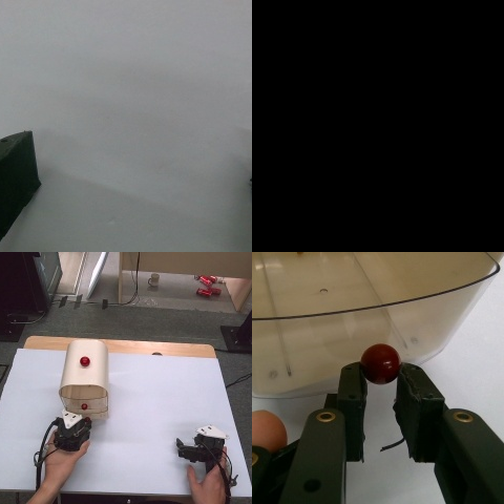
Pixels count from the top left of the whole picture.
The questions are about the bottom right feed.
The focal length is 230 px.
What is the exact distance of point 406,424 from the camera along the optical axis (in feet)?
0.299

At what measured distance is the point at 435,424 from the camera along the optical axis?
0.080 meters

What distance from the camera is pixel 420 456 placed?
84 millimetres

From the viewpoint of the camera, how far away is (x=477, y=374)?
0.591 feet

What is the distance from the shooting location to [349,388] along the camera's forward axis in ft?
0.274

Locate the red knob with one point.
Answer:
(381, 364)

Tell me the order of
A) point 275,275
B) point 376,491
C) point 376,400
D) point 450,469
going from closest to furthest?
1. point 450,469
2. point 376,491
3. point 376,400
4. point 275,275

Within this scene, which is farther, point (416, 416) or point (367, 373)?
point (367, 373)

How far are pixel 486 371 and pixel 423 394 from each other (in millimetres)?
124

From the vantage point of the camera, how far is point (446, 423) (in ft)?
0.239

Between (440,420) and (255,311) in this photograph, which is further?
(255,311)

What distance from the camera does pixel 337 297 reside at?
0.197 m

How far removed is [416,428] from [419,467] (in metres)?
0.066

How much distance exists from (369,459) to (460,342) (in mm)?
122

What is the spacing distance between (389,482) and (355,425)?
6.7 centimetres

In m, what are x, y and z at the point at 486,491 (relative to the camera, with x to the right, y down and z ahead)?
(0.023, 0.024, 0.050)

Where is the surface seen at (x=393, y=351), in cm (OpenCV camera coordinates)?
(0.6, -1.2, 10.2)

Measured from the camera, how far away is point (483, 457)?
5.8 cm
